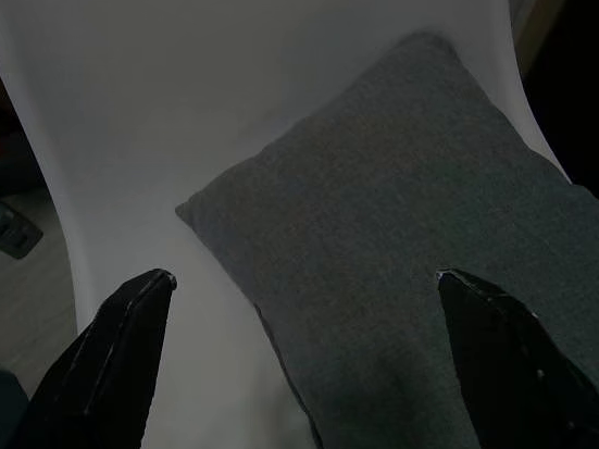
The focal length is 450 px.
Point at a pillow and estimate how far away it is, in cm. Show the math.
Pixel: (407, 178)
Edges: (291, 385), (567, 183)
Size in the image = sqrt((567 - 291)^2 + (385 - 183)^2) = 342 px
True size ≈ 23.0 cm
Distance from the camera = focal length * true size / size in the image = 450 * 23.0 / 342 = 30.3 cm
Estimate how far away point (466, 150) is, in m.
0.301
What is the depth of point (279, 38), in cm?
37.0
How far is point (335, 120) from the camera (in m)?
0.351
